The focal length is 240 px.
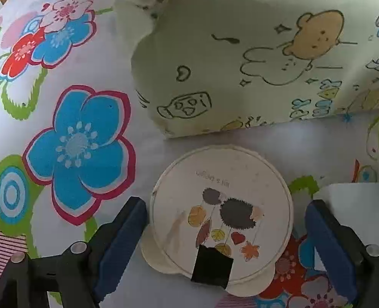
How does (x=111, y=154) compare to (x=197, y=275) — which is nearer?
(x=197, y=275)

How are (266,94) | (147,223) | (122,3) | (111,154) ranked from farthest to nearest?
(111,154)
(147,223)
(266,94)
(122,3)

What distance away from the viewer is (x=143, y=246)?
0.114m

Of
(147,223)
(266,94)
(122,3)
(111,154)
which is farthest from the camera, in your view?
(111,154)

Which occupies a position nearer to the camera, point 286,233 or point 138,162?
point 286,233

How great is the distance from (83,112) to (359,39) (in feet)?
0.539

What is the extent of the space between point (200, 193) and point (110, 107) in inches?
3.30

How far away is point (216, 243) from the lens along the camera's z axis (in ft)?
0.358

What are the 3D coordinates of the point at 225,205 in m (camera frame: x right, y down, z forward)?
(0.017, 0.026, 0.115)

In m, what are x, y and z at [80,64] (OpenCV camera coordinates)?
(-0.092, -0.070, 0.169)

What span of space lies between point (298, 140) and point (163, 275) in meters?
0.112

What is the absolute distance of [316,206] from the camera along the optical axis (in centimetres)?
9.6

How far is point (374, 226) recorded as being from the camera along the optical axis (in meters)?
0.089

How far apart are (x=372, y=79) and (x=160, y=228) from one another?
13.6cm

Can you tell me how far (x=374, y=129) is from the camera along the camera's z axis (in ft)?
0.439

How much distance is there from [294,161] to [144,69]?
10.1 centimetres

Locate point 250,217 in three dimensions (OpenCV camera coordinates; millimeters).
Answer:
(30, 32, 111)

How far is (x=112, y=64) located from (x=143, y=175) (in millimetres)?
92

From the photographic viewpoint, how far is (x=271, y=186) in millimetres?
115

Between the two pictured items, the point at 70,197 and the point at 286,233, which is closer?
the point at 286,233

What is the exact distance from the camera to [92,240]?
0.274ft

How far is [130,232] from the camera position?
0.327ft

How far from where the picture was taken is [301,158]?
0.428 ft
